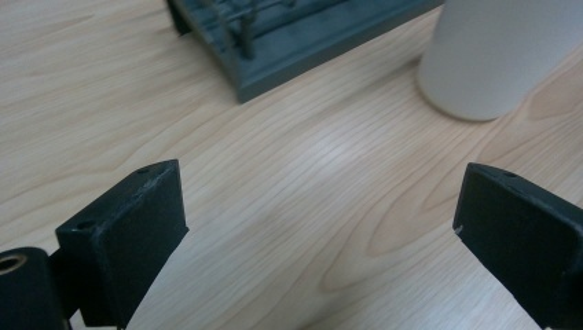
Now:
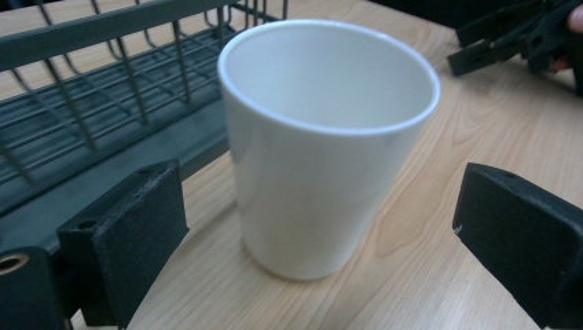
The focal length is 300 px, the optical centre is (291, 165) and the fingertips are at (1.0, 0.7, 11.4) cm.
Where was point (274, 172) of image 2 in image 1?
out of view
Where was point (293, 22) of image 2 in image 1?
out of view
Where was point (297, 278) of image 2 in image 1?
[463, 117]
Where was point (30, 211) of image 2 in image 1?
[270, 39]
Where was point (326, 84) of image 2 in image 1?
out of view
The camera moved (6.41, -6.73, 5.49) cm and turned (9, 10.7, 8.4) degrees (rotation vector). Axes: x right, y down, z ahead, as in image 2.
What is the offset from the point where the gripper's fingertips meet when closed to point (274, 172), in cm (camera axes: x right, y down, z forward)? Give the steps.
Same point in image 1: out of view, so can't triangulate
Depth ≈ 9.4 cm
Right of the camera = (x − centre x) × depth ÷ focal length = (274 − 291) × 9.4 ÷ 300 = -0.5 cm
Down from the camera = (y − centre y) × depth ÷ focal length = (172 − 165) × 9.4 ÷ 300 = 0.2 cm
From the fingertips = (right, down, depth) − fingertips = (-0.5, 0.2, 9.4) − (1.0, 0.7, 11.4) = (-1.5, -0.5, -2.0) cm
Between the fingers? maybe
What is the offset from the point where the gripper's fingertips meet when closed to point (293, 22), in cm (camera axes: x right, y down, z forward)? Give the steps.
Same point in image 1: out of view, so can't triangulate
Depth ≈ 12.1 cm
Right of the camera = (x − centre x) × depth ÷ focal length = (293 − 291) × 12.1 ÷ 300 = 0.1 cm
Down from the camera = (y − centre y) × depth ÷ focal length = (22 − 165) × 12.1 ÷ 300 = -5.8 cm
From the fingertips = (right, down, depth) − fingertips = (0.1, -5.8, 12.1) − (1.0, 0.7, 11.4) = (-0.9, -6.5, 0.7) cm
Between the fingers? no
